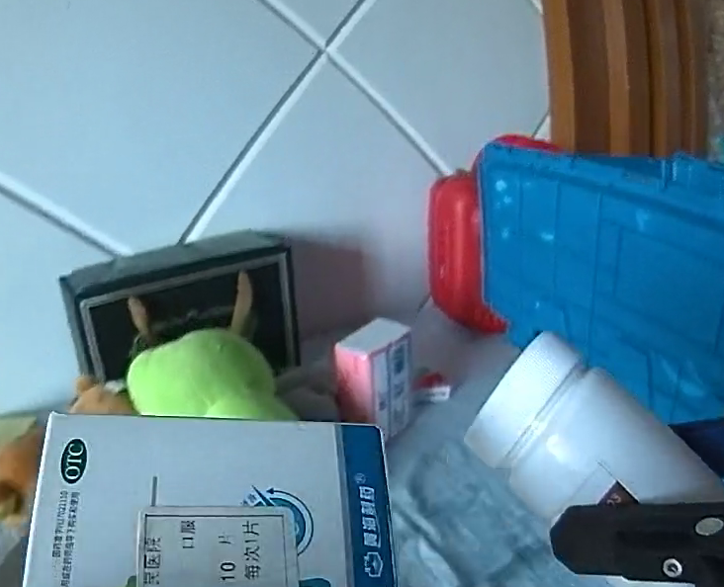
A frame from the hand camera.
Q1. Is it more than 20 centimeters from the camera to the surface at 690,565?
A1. No.

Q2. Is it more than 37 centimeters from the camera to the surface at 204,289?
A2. Yes.

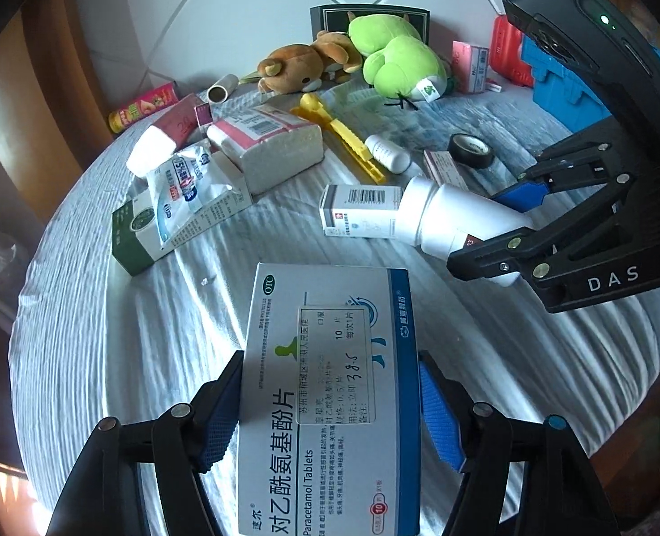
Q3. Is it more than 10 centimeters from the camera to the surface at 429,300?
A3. Yes.

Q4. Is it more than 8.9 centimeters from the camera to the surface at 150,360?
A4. Yes.

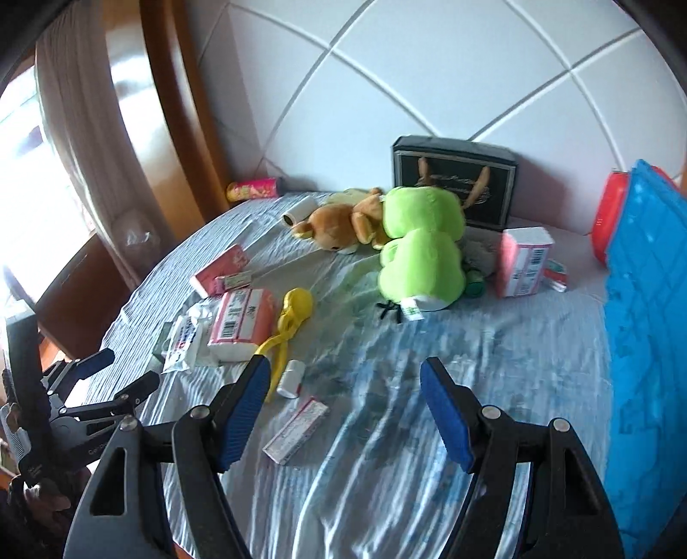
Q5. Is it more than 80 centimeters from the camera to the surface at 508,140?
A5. No.

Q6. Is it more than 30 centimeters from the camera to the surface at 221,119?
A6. Yes.

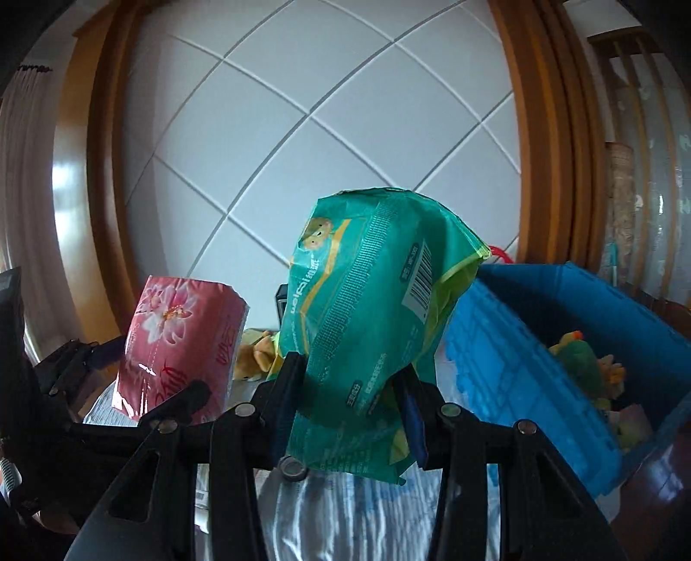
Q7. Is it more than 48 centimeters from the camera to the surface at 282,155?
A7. Yes.

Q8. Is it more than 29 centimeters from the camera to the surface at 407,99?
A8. Yes.

